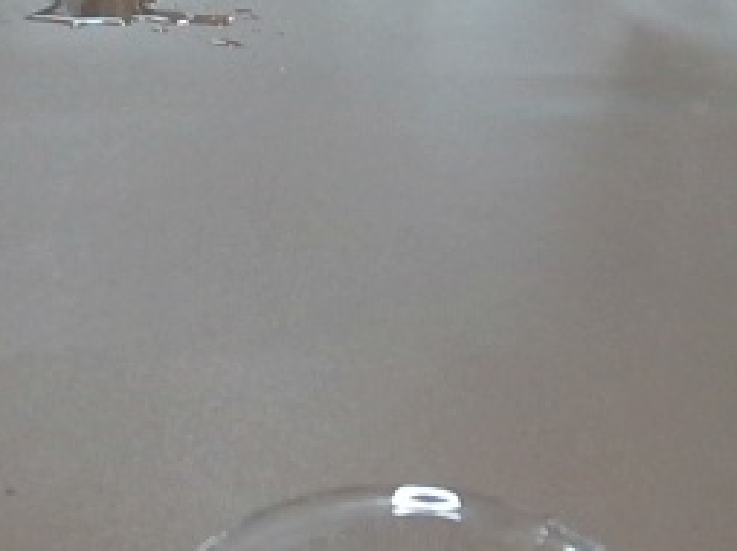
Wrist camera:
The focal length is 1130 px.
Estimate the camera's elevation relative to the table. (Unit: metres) 0.132 metres
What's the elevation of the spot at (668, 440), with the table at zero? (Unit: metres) 0.000 metres
